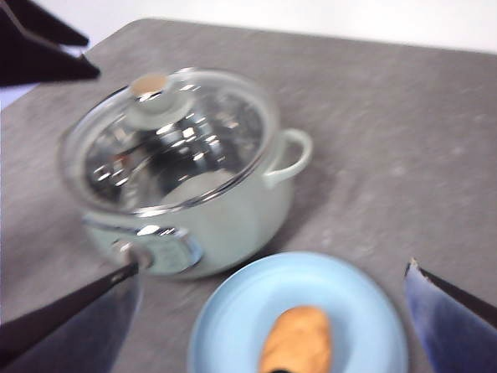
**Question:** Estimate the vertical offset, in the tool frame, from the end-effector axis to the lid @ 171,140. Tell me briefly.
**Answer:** Shift 0.035 m down.

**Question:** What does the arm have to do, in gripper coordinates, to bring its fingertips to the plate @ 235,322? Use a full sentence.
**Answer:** Move 0.040 m to the left, 0.190 m down and 0.207 m forward.

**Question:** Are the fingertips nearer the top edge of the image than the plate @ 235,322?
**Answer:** Yes.

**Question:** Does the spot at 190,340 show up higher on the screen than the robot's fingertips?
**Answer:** No.

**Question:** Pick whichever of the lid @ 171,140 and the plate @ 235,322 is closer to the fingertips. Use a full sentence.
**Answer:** In the comparison of the lid @ 171,140 and the plate @ 235,322, the gripper's nearest is the plate.

